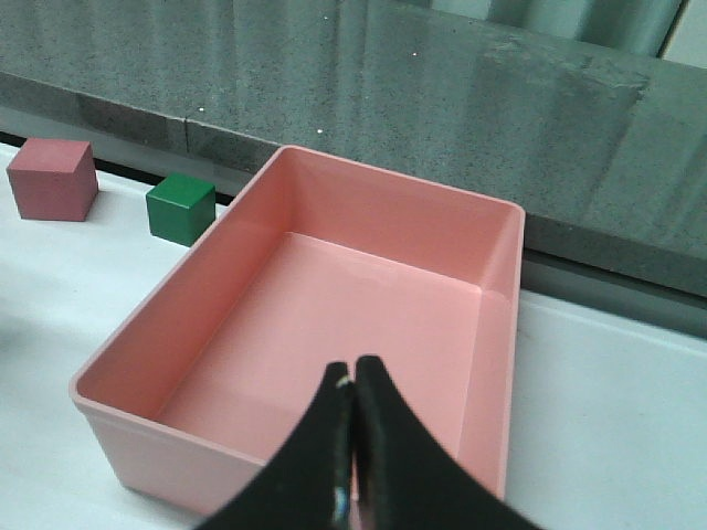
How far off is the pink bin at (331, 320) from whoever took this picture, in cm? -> About 49 centimeters from the camera.
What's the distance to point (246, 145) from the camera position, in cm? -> Its depth is about 55 centimeters.
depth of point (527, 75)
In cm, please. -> Approximately 81 centimeters.
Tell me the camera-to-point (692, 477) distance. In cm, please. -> Close to 42 centimeters.
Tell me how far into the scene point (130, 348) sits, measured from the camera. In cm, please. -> 34 centimeters.
